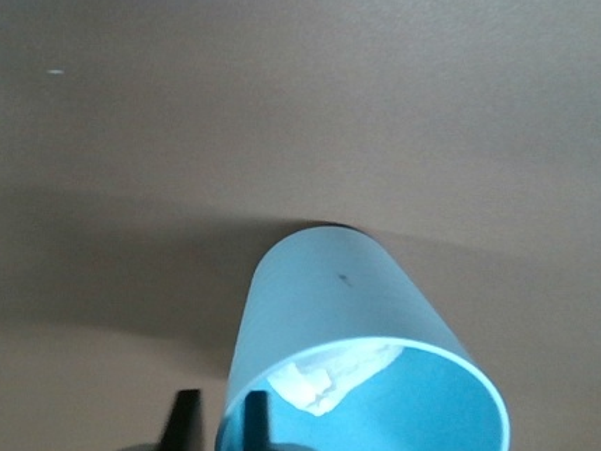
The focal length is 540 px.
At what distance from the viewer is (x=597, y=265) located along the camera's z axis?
22.1 centimetres

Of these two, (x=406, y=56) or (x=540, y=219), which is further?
(x=540, y=219)

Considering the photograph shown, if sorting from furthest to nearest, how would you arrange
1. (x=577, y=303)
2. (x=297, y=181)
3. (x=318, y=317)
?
(x=577, y=303) → (x=297, y=181) → (x=318, y=317)

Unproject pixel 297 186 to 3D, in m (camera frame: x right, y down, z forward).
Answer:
(-0.001, -0.014, 0.197)

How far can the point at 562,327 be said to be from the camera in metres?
0.233

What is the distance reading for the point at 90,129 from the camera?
18.1 cm

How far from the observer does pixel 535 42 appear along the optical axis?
0.594 feet

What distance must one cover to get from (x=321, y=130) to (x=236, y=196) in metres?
0.039

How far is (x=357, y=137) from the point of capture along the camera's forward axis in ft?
0.625

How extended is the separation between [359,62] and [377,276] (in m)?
0.071

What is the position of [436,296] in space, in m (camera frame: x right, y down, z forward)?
(0.054, 0.028, 0.222)

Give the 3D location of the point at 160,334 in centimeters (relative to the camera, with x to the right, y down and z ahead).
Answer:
(-5.8, 4.5, 22.0)

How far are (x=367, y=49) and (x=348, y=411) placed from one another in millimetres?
122

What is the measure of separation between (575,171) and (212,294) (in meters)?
0.143

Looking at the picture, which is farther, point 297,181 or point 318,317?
point 297,181

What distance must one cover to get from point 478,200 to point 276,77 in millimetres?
87

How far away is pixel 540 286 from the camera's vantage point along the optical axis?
8.79 inches

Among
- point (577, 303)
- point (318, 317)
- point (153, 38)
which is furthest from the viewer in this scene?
point (577, 303)

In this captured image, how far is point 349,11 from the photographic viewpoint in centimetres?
17.2

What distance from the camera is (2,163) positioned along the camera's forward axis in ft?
0.604

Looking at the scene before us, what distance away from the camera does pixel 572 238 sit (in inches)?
8.46

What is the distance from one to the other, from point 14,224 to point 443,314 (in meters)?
0.171
